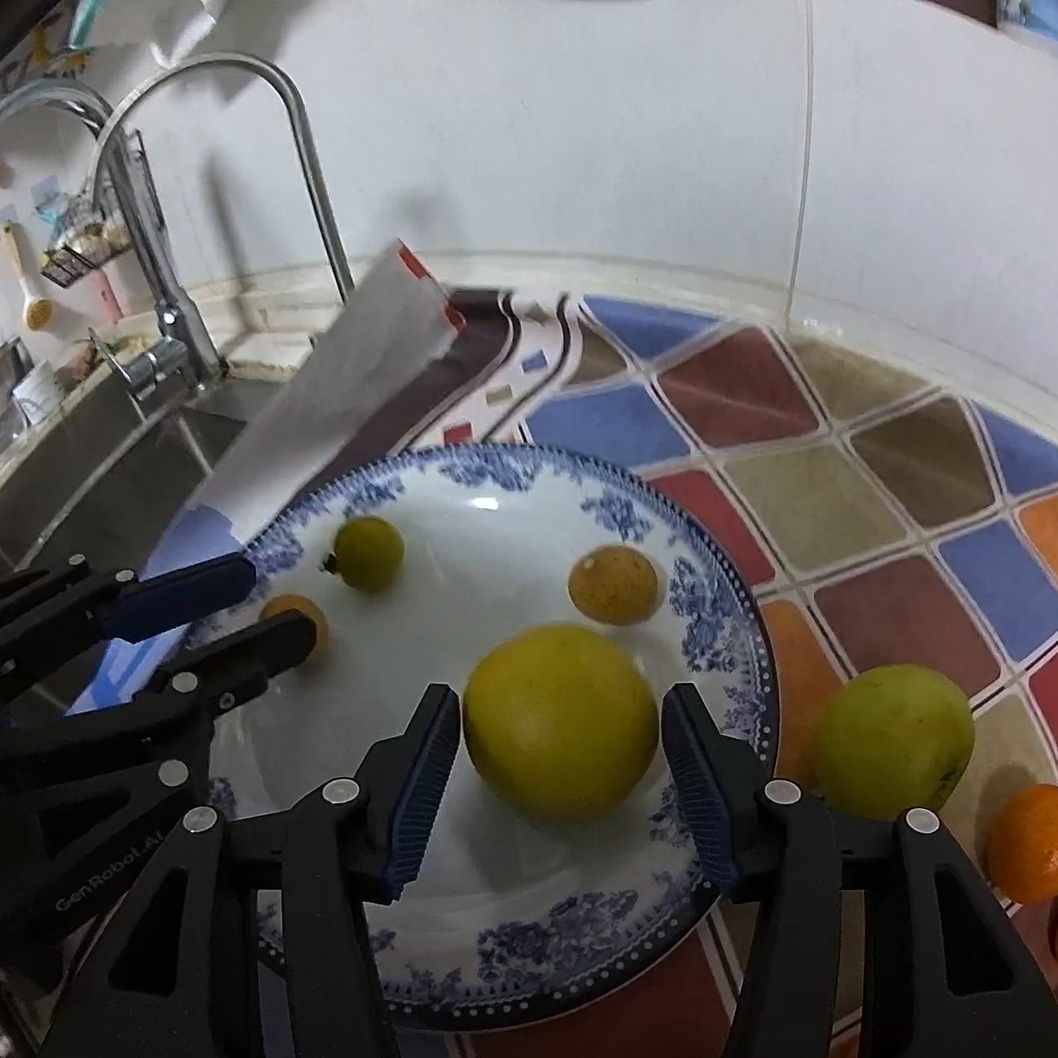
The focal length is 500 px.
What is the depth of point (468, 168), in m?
0.23
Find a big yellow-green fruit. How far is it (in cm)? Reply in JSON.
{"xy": [560, 714], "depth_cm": 10.6}
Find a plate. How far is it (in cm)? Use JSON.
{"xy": [519, 920], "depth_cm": 10.8}
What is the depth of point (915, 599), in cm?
16.6
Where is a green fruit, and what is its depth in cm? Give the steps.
Position in the image: (365, 556)
Edge pixels: (350, 585), (383, 519)
Apparent size = sqrt((383 - 350)**2 + (585 - 519)**2) = 74 px
Physical size ~ 2.7 cm
Distance from the camera = focal length * physical size / apparent size = 500 * 2.7 / 74 = 18.2 cm
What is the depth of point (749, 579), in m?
0.18
